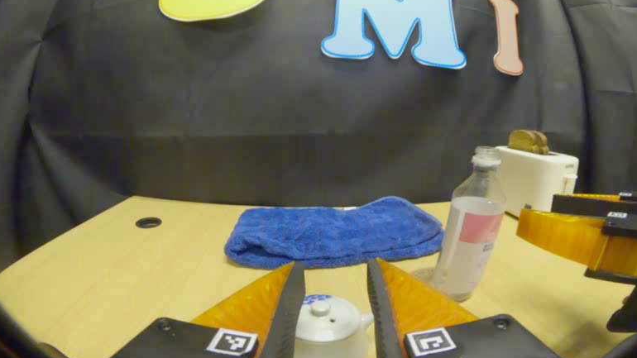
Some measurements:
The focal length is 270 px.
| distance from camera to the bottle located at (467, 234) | 23.7 cm |
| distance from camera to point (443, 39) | 54.2 cm |
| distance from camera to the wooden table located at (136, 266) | 31.7 cm |
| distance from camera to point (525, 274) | 29.2 cm |
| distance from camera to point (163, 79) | 49.9 cm |
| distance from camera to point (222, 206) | 60.6 cm |
